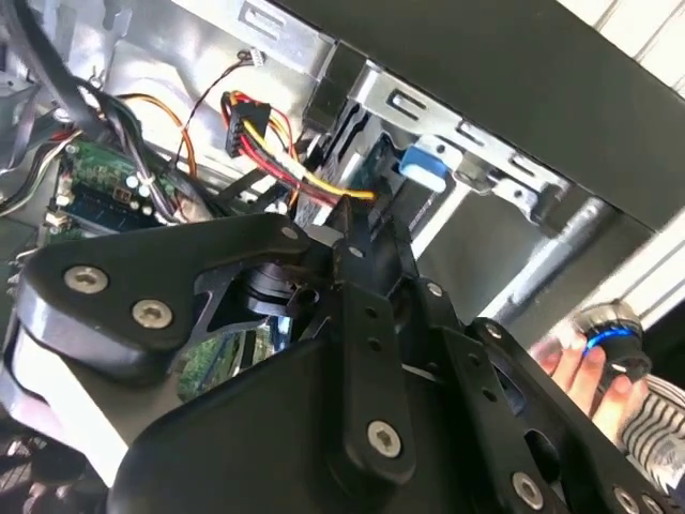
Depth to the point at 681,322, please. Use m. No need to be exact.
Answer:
around 0.63 meters
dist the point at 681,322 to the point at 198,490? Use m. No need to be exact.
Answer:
around 0.79 meters
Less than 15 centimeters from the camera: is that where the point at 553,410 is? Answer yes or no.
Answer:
yes
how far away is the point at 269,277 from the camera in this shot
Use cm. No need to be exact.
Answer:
around 11 centimeters
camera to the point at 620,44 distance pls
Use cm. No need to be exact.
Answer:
around 28 centimeters
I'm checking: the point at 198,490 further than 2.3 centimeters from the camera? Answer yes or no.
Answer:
yes
